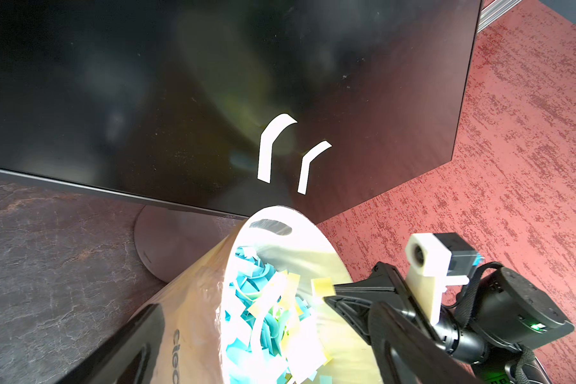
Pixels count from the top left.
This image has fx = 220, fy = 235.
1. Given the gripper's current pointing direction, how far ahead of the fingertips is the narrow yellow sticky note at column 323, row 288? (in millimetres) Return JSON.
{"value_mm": 118}
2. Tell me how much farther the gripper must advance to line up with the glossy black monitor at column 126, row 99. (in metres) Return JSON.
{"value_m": 0.100}
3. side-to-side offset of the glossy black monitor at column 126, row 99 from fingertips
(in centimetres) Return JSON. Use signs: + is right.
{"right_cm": -9.8}
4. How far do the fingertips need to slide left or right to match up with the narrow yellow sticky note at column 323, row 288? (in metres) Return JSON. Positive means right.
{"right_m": 0.068}
